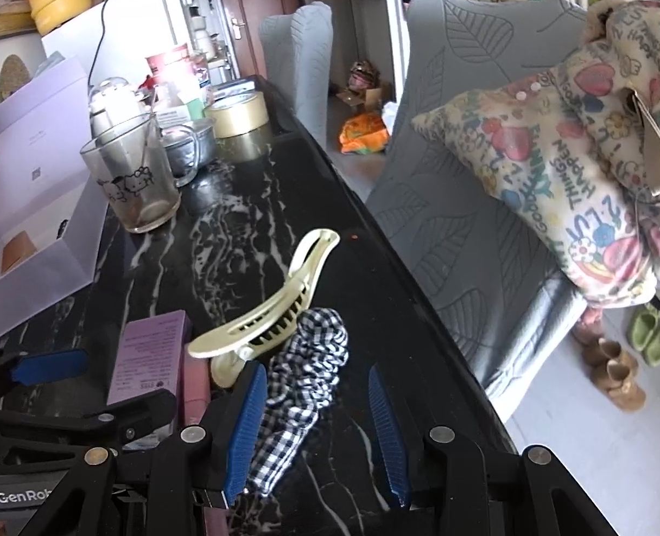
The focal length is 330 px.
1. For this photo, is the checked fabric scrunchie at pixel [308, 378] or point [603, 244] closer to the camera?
The checked fabric scrunchie at pixel [308, 378]
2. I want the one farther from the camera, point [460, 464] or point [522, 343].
Point [522, 343]
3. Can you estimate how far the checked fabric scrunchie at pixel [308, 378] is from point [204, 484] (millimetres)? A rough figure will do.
89 mm
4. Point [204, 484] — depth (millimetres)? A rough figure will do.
62 mm
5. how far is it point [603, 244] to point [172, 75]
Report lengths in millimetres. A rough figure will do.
657 mm
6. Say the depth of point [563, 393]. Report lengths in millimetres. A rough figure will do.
785 mm
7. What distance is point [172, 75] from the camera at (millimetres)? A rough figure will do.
486 mm
